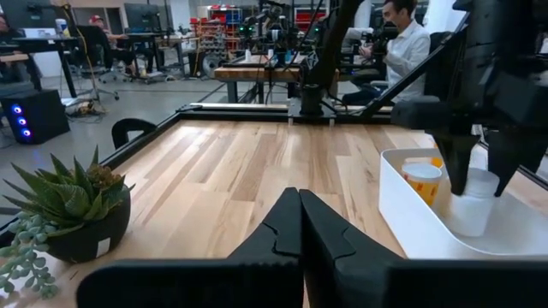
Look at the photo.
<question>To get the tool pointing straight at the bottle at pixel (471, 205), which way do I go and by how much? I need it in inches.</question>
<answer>8.1 inches to the right, 3.9 inches down</answer>
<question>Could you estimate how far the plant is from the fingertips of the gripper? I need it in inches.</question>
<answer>about 9.7 inches</answer>
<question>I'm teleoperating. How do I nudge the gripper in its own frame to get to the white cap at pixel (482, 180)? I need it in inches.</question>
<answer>8.4 inches to the right, 2.8 inches down, 6.9 inches forward</answer>
